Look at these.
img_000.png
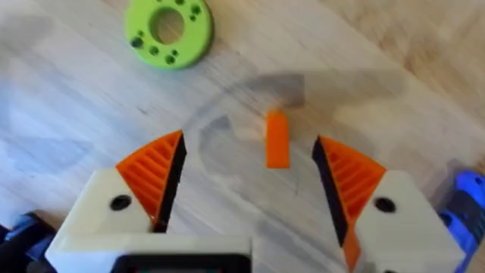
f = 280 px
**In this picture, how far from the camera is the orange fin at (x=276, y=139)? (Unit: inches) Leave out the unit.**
9.6

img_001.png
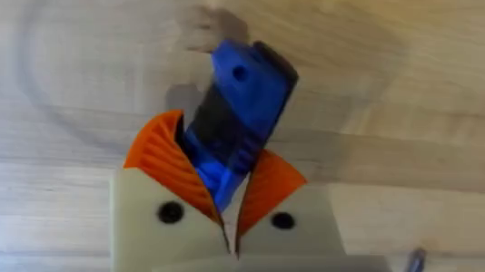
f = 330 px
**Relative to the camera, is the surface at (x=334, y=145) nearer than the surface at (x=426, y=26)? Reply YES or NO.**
NO

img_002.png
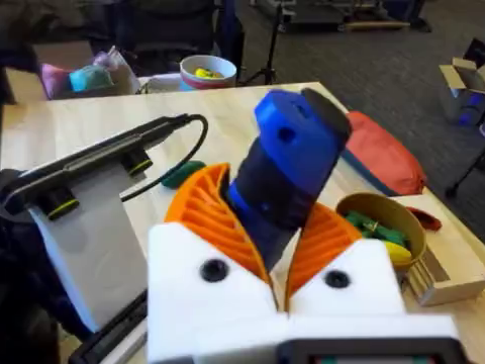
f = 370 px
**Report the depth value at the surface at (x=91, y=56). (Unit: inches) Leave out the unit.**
43.9

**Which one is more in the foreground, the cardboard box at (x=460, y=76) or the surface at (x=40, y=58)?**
surface at (x=40, y=58)

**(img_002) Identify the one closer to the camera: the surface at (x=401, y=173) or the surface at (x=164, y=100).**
surface at (x=401, y=173)

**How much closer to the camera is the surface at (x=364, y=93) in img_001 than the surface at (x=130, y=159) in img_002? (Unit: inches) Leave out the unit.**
1.5

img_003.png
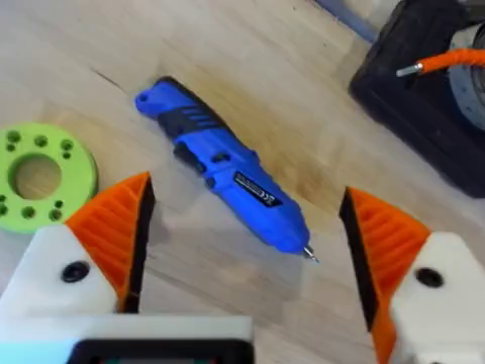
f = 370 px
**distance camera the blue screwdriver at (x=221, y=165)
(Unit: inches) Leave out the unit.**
12.9

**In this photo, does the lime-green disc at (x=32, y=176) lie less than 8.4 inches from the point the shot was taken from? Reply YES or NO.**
NO

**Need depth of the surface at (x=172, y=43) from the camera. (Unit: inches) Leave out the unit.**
14.5

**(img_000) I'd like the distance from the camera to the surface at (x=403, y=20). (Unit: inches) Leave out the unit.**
11.3

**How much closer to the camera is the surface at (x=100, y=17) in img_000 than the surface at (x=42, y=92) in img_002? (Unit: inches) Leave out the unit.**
27.8

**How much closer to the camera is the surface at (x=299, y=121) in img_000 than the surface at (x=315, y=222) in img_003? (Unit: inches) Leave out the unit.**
3.3

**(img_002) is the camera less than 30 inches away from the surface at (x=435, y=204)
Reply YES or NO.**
YES

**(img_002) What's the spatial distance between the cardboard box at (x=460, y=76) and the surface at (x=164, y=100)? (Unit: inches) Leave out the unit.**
114.3

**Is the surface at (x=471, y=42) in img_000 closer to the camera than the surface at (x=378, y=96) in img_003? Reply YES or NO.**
YES

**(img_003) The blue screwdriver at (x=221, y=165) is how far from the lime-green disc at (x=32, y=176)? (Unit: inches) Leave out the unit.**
6.2

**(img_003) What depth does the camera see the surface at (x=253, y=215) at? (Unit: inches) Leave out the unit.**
13.0

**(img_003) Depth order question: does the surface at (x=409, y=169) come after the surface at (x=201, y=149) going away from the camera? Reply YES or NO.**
YES

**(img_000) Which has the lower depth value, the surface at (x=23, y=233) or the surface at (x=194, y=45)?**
surface at (x=194, y=45)

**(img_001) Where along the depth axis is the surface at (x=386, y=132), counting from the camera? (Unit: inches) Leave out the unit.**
10.2

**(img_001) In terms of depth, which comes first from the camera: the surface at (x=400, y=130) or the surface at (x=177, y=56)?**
surface at (x=177, y=56)

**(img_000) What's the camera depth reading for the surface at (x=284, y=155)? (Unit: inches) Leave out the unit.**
9.2

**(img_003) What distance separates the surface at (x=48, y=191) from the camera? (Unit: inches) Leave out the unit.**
12.3

